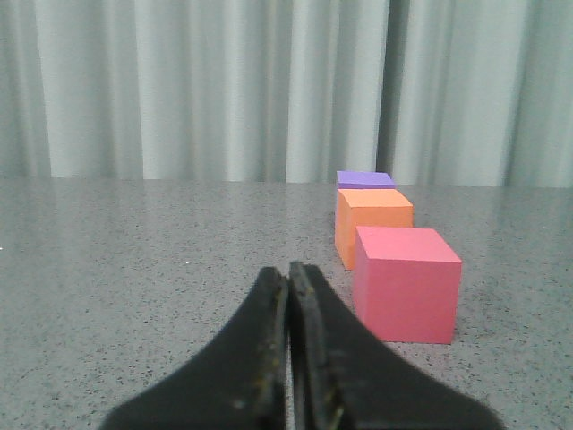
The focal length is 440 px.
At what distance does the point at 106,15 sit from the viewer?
0.677 metres

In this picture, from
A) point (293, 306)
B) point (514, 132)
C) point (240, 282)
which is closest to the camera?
point (293, 306)

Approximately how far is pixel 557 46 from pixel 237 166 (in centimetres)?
53.7

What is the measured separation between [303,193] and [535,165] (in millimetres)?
409

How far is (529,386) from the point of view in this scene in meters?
0.260

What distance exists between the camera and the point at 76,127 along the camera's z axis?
2.286 ft

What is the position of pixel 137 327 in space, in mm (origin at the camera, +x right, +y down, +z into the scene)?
(-104, 92, 307)

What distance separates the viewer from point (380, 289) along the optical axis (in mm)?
289

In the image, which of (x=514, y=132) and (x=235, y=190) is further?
(x=514, y=132)

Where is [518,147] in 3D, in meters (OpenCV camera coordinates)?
(0.392, -0.081, 0.750)

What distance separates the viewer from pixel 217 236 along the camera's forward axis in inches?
18.68

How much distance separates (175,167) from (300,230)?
1.030 feet

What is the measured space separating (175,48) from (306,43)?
20.2 cm

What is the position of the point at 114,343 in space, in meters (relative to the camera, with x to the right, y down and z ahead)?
(-0.113, 0.097, 0.290)

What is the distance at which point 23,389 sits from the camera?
246 millimetres

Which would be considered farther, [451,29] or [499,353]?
[451,29]

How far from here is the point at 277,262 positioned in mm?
418

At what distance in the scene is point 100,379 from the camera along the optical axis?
0.840 feet

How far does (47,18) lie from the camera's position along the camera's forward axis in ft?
2.106

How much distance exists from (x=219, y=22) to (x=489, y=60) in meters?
0.418

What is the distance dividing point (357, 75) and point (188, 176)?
0.322 m

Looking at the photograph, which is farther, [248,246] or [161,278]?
[248,246]

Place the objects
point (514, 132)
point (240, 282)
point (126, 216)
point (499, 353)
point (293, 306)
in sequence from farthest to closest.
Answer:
point (514, 132)
point (126, 216)
point (240, 282)
point (499, 353)
point (293, 306)
